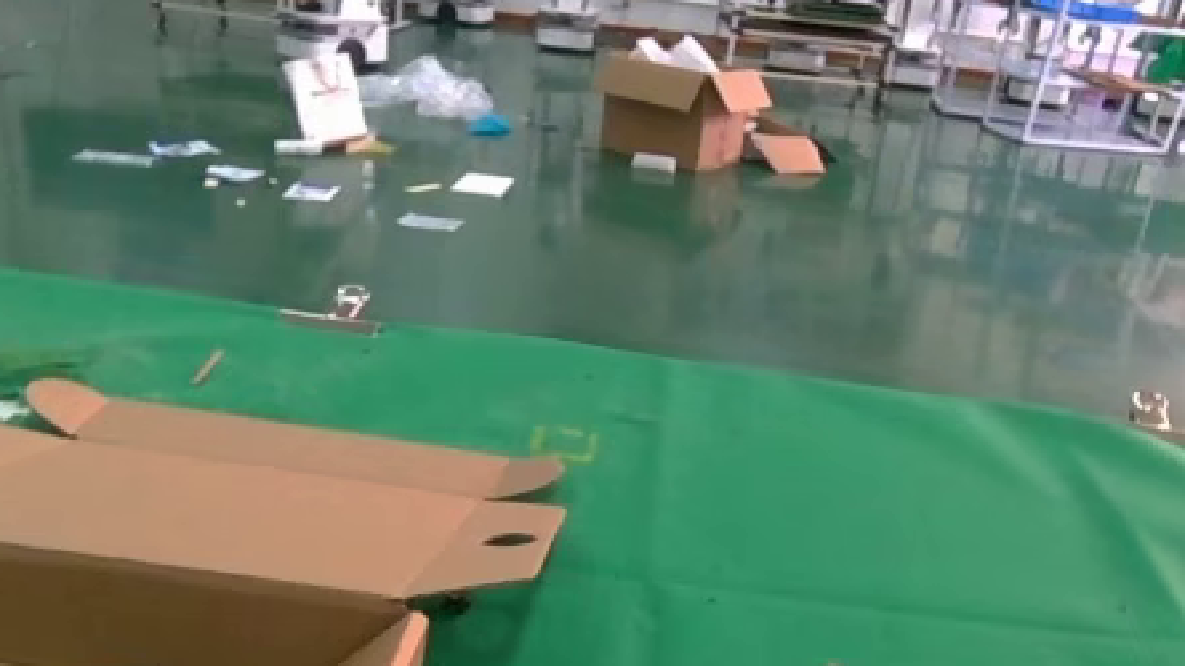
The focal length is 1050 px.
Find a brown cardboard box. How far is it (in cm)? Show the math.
Position in the image: (677, 113)
Endpoints: (605, 105), (745, 124)
Span in the image = sqrt((745 - 605)**2 + (124 - 105)**2) = 141 px
Physical span ~ 56.9 cm
Depth = focal length * physical span / span in the image = 1050 * 56.9 / 141 = 423.7 cm
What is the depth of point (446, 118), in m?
4.522
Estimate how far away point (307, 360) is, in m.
0.691
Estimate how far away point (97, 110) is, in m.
4.048
